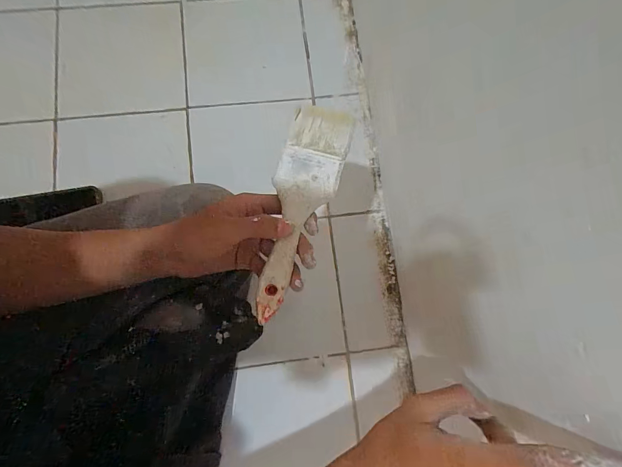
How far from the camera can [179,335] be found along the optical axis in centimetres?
37.0

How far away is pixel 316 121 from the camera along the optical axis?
32.3cm

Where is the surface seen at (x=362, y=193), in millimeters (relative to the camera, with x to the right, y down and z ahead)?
(81, -62, 511)

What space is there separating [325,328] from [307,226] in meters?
0.223

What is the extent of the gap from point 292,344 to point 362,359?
0.332ft

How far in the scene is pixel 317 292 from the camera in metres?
0.483

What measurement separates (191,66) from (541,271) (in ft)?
2.822

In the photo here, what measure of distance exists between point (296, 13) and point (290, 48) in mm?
91

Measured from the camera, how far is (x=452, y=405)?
251 mm

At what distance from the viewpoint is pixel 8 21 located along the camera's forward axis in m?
0.542

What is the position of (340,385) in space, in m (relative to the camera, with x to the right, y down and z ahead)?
(0.042, 0.213, 0.463)

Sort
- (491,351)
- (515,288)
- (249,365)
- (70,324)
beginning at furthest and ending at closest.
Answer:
(249,365) → (70,324) → (491,351) → (515,288)

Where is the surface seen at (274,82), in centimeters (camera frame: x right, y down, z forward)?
(-8.9, -36.5, 79.6)

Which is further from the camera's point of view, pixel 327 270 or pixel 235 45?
pixel 235 45

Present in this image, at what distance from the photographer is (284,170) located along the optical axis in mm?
313

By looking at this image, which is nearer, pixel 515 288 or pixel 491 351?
pixel 515 288

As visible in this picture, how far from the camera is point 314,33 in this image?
601 millimetres

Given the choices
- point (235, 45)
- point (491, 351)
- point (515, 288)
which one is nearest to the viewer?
point (515, 288)

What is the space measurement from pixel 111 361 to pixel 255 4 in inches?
24.45

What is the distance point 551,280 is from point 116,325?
39.4 centimetres

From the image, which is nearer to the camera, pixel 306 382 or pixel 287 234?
pixel 287 234

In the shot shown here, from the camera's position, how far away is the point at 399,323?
482 mm

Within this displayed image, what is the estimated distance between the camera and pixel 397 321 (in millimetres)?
482
